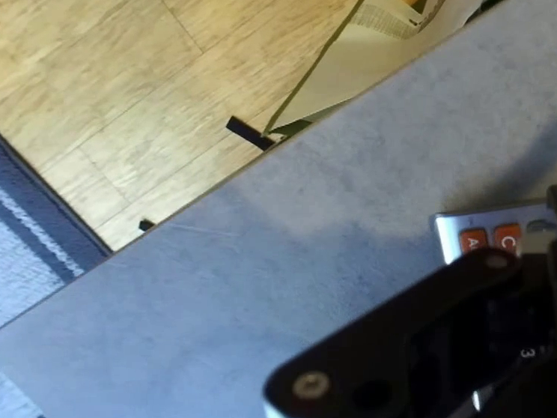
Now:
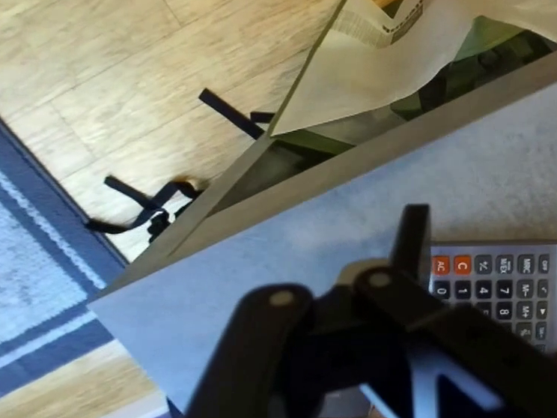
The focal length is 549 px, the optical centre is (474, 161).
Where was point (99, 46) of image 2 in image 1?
[123, 82]
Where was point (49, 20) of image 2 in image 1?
[72, 61]
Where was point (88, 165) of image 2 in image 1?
[122, 210]
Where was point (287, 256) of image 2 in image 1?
[244, 252]
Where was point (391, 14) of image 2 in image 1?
[420, 9]
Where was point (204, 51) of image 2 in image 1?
[228, 76]
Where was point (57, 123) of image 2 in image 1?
[88, 169]
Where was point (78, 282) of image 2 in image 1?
hidden
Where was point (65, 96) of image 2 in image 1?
[94, 139]
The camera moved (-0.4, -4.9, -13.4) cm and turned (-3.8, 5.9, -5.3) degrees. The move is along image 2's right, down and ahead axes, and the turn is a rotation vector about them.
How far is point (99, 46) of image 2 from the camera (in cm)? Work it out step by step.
Match in image 1: (123, 82)
Lens distortion: small
Corrected for the turn = (123, 82) rotated by (3.8, -5.9, 5.3) degrees = (43, -1)
Parallax in x = 43 - 99 = -56 px
Pixels from centre = 43 - 474 = -431 px
Depth = (focal length × move right - pixels from centre × move ahead) / parallax = (549 × (-0.4) - (-431) × (-13.4)) / (-56) = (-219.6 - 5775.4) / (-56) = -5995 / (-56) = 107.1 cm
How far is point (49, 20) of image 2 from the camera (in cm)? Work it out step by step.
Match in image 1: (72, 61)
Lens distortion: small
Corrected for the turn = (72, 61) rotated by (3.8, -5.9, 5.3) degrees = (-16, -31)
Parallax in x = -16 - 49 = -65 px
Pixels from centre = -16 - 474 = -490 px
Depth = (focal length × move right - pixels from centre × move ahead) / parallax = (549 × (-0.4) - (-490) × (-13.4)) / (-65) = (-219.6 - 6566) / (-65) = -6785.6 / (-65) = 104.4 cm
